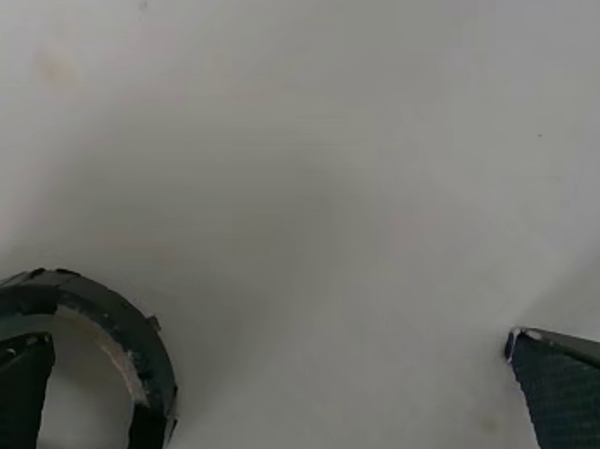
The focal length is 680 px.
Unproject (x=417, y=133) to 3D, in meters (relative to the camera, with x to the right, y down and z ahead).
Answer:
(0.017, -0.013, 0.106)

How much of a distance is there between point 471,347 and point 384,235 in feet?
0.074

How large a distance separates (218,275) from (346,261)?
0.020 meters

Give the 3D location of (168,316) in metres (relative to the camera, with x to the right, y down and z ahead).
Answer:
(-0.021, 0.015, 0.106)

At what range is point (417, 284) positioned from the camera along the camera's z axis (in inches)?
4.27

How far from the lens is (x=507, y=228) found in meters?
0.107

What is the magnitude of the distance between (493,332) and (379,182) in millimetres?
30

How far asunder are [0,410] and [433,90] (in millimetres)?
75

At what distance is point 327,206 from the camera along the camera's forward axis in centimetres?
10.7

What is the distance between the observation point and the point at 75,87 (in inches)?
4.14

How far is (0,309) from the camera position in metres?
0.092

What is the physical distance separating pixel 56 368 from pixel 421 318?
0.059 m

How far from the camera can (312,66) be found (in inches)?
4.13

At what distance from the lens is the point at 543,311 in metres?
0.108

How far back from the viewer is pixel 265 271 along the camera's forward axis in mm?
108

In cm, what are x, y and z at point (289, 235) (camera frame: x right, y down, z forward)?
(-0.2, 0.2, 10.7)

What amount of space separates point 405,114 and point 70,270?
5.7 cm

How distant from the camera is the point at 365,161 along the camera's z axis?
0.106 m
